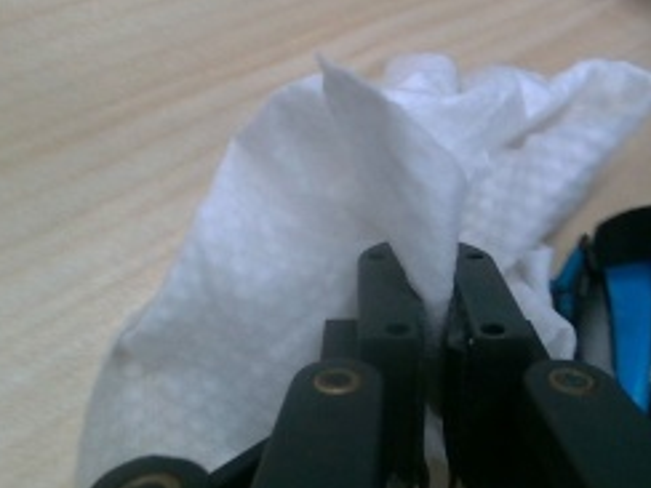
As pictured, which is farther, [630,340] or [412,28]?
[412,28]

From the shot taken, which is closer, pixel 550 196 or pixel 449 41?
pixel 550 196

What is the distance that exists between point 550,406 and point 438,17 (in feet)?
0.395

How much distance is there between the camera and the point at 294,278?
9.6 centimetres

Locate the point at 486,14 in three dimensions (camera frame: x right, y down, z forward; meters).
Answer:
(0.045, -0.063, 0.158)

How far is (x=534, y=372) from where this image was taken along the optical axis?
6.6 cm

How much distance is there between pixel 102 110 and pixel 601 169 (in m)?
0.120

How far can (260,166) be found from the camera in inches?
3.97

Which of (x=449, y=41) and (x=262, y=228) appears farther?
(x=449, y=41)

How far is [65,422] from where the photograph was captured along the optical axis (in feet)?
0.315

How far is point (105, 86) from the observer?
0.392 feet

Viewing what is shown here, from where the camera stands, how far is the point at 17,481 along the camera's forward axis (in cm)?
9.1

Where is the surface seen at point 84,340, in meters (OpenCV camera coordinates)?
(-0.041, 0.016, 0.101)

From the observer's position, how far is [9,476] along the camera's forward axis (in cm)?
9.1

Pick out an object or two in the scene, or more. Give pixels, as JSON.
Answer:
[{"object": "crumpled white wipe", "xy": [308, 201]}]

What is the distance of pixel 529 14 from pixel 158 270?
12.7 cm

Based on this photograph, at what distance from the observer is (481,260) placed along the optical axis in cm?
8.8

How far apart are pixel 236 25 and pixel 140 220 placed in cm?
5.2
